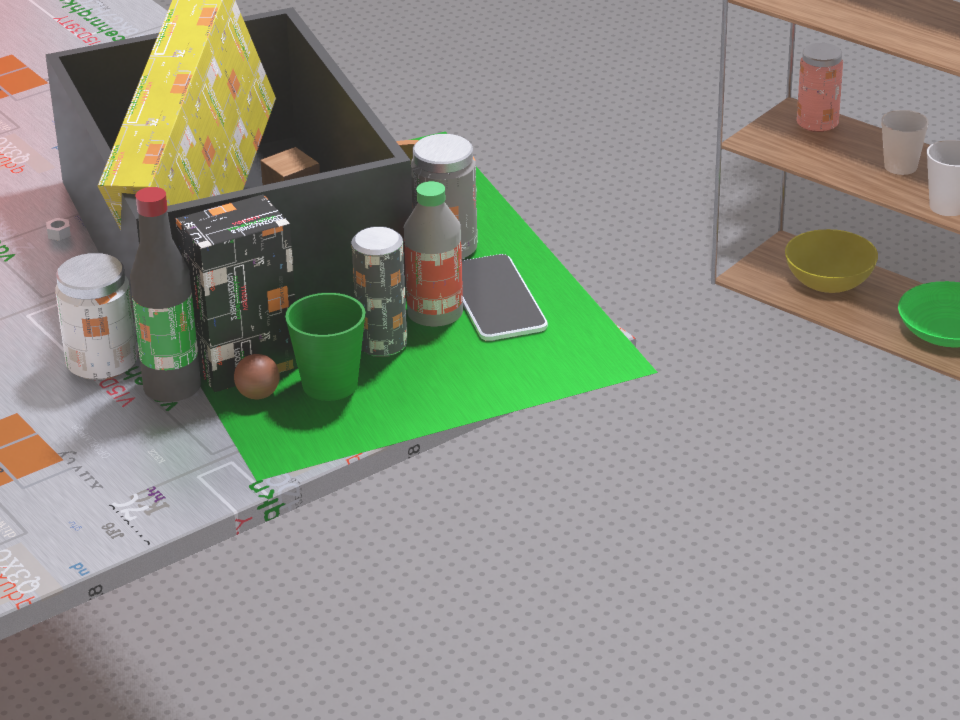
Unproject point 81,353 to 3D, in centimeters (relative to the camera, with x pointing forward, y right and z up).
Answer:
(249.7, -41.4, 0.7)

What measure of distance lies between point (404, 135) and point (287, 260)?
8.058 ft

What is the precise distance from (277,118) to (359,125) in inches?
11.13

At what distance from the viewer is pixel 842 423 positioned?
158.97 inches

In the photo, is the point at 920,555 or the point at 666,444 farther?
the point at 666,444

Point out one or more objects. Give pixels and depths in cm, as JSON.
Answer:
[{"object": "ball", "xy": [256, 376], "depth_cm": 245.5}, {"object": "bottle", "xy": [433, 259], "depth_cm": 254.3}]

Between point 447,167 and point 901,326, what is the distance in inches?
71.76

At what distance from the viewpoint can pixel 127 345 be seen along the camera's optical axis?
251.1 cm

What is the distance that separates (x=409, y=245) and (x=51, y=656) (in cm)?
131.3

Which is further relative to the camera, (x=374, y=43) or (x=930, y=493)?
(x=374, y=43)

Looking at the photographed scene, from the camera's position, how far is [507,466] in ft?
12.981

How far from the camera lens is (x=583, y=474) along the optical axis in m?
3.935

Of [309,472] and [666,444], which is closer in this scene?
[309,472]

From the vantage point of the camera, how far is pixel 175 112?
8.343 ft

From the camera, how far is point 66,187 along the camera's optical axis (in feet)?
9.330

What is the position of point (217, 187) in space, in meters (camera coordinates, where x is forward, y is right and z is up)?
(2.647, -0.289, 0.190)

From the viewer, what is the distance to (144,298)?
95.12 inches

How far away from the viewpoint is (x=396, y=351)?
2.542 m
